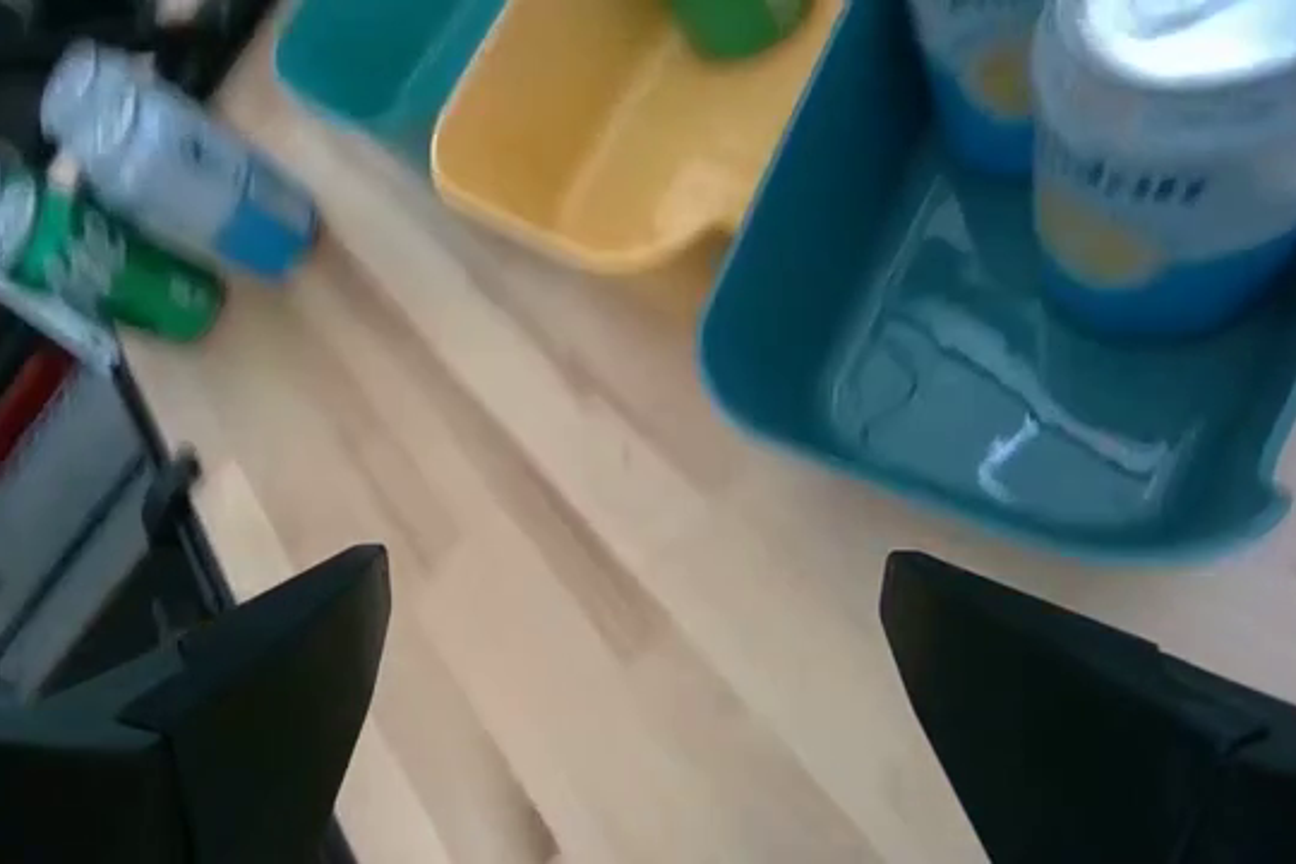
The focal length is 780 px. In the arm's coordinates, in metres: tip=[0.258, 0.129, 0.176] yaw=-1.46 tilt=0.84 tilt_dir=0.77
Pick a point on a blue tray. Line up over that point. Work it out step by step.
Blue tray: at (1042, 457)
Spot straight below the gripper: (908, 618)
Offset right in the picture ≈ 0.045 m
Offset up in the picture ≈ 0.048 m
Picture right, in the arm's axes = (cos(yaw), sin(yaw)) = (cos(-1.46), sin(-1.46)) = (0.111, -0.994)
Picture up, in the arm's axes = (-sin(yaw), cos(yaw)) = (0.994, 0.111)
Move = offset right × picture right + offset up × picture up = 0.045 × (0.111, -0.994) + 0.048 × (0.994, 0.111) = (0.053, -0.039) m
New position = tip + move = (0.258, 0.129) + (0.053, -0.039) = (0.311, 0.090) m
Length of the move = √(0.053² + (-0.039)²) = 0.066 m
Already lined up (within 0.02 m)? 0.066 ≥ 0.02, so no
